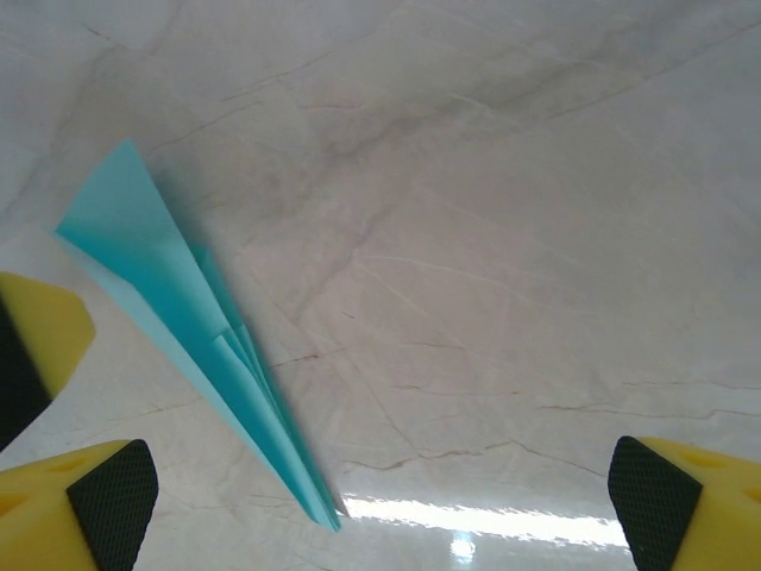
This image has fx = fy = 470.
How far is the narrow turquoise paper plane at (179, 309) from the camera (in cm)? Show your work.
Real span ≈ 20.3 cm
Edges: (87, 180), (336, 530)
Apparent span = √((336 - 87)² + (530 - 180)²) = 430 px
Distance from the camera = focal length · real span / apparent span = 470 · 20.3 / 430 = 22.2 cm
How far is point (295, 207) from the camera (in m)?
0.194
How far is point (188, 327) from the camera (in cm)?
21.5
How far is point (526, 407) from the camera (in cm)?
16.2
